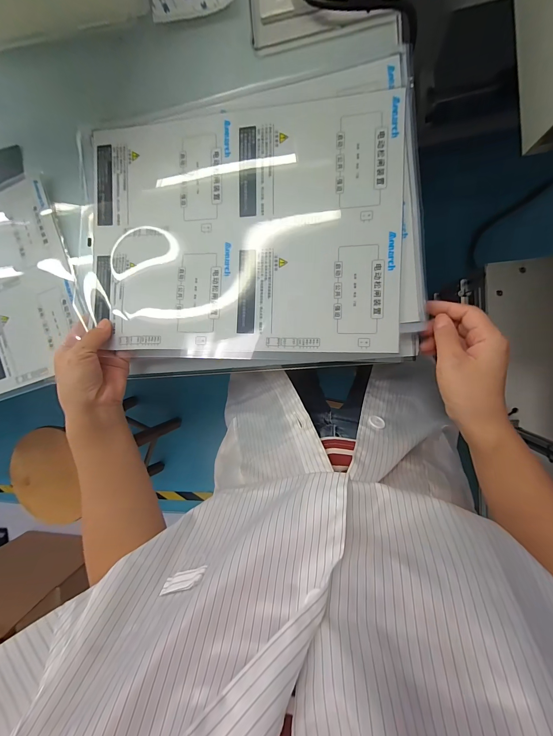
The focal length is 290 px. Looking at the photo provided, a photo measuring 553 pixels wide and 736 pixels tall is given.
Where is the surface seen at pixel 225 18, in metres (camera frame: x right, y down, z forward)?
(-0.062, -0.424, 0.349)

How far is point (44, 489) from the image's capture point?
92.9cm

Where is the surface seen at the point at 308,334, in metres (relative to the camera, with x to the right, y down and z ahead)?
(0.036, -0.037, 0.320)

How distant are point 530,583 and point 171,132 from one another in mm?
534

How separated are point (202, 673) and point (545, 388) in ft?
2.31

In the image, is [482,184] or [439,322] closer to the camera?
[439,322]

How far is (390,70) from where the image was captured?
0.975 feet

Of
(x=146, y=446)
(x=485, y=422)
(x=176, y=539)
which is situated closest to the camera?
(x=176, y=539)

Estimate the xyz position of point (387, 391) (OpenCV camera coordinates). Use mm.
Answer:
(156, 34, 406)

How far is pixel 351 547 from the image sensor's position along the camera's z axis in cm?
20.5

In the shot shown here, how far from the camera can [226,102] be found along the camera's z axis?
329 millimetres

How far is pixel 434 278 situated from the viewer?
34.13 inches

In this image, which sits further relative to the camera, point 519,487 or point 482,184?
point 482,184

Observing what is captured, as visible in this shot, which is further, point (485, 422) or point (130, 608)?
point (485, 422)

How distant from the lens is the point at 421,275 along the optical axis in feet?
0.99

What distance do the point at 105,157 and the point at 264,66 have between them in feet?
0.74

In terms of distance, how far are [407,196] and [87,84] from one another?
438 millimetres

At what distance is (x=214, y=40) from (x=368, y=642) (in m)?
0.60

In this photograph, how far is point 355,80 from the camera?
307 mm

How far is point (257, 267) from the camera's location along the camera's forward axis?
1.085ft

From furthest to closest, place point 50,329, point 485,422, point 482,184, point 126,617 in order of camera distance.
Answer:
point 482,184, point 50,329, point 485,422, point 126,617

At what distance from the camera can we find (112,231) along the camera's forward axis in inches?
13.96

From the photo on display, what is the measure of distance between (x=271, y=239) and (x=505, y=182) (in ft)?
2.41
